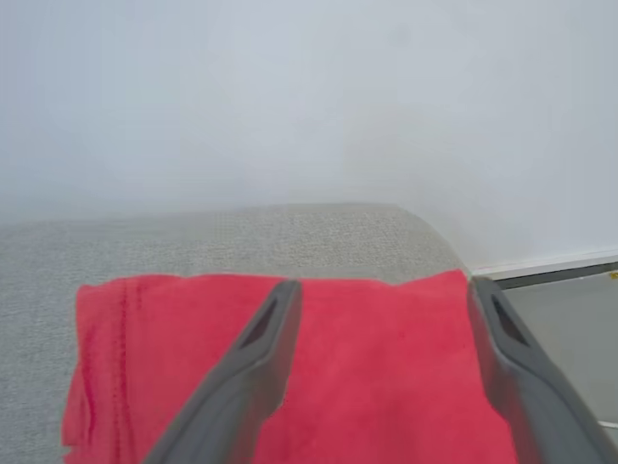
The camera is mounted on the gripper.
I want to know how far point [308, 248] is from the camera. (Unit: cm) Answer: 34.9
Say the depth of point [228, 189]. (Unit: cm) Answer: 51.8
Give me the range from the camera to point [27, 302]. (Unit: cm) Answer: 27.8
How far from the camera would you say point [544, 185] is in cm? Answer: 59.0
